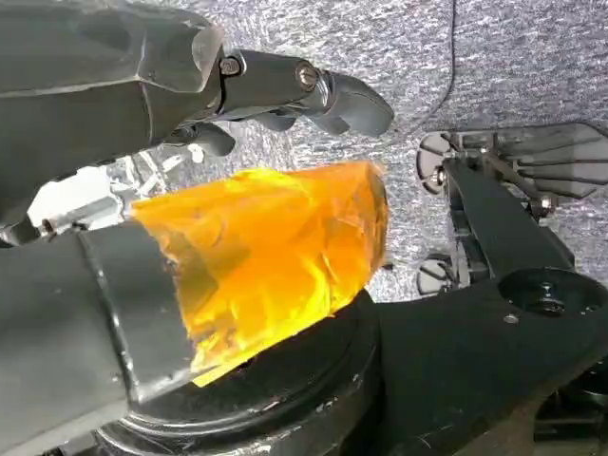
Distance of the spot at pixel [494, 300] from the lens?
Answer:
9 in.
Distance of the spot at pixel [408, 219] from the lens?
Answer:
29 in.
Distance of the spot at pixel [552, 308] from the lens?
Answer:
10 in.
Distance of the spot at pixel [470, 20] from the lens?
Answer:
22 in.
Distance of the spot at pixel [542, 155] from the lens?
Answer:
22 in.
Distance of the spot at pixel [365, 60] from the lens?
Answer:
27 in.
